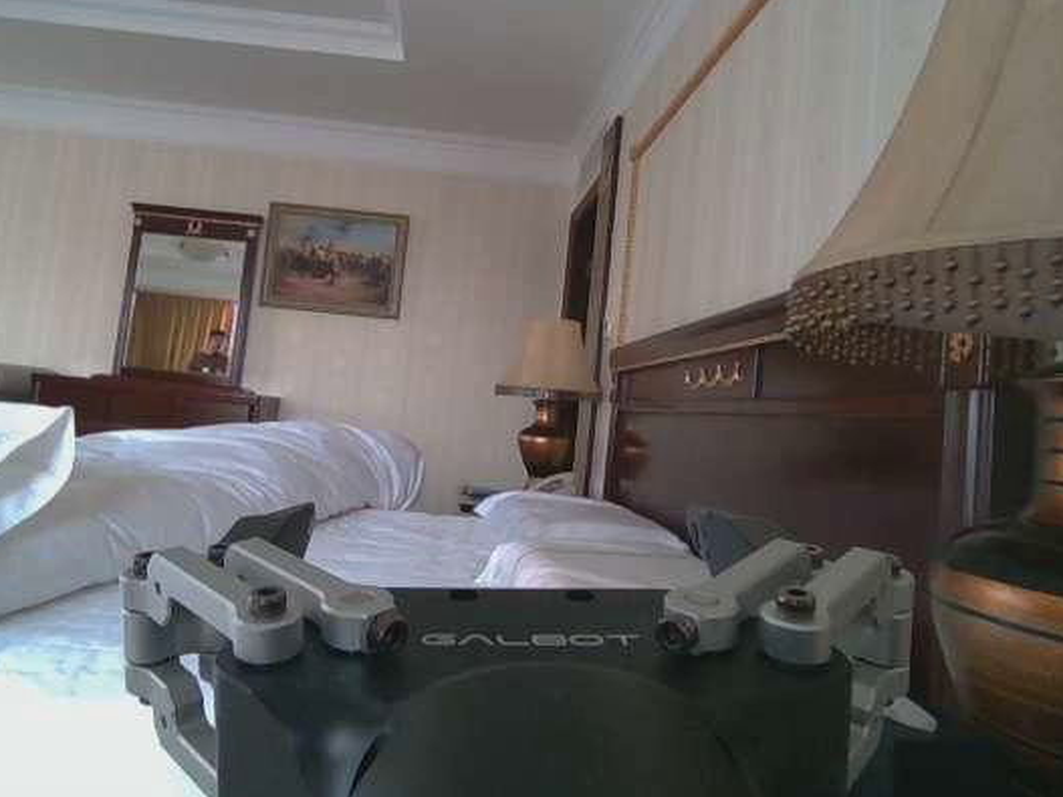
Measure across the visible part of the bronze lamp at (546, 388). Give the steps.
Actual size ≈ 55.5 cm
Edge pixels: (528, 328), (570, 463)
Size in the image = √((570 - 528)² + (463 - 328)²) = 141 px
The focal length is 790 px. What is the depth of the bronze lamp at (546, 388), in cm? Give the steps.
Depth = focal length · actual size / size in the image = 790 · 55.5 / 141 = 311.0 cm
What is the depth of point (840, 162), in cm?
135.5
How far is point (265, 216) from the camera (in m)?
4.37
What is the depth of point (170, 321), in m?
4.30
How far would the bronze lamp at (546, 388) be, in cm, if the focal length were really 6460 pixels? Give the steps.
Depth = focal length · actual size / size in the image = 6460 · 55.5 / 141 = 2542.8 cm
